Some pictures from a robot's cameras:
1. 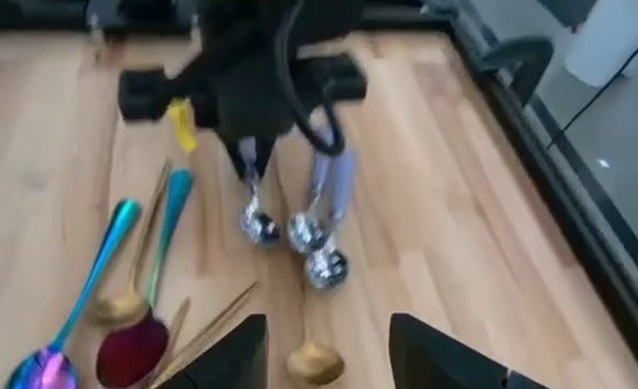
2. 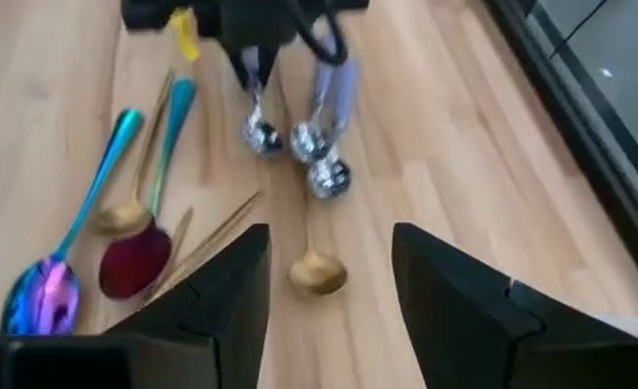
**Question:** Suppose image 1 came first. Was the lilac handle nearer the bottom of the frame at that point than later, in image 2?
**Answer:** yes

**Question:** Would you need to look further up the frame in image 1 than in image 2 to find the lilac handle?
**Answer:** no

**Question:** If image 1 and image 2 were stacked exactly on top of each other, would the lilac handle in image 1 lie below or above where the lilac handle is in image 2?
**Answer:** below

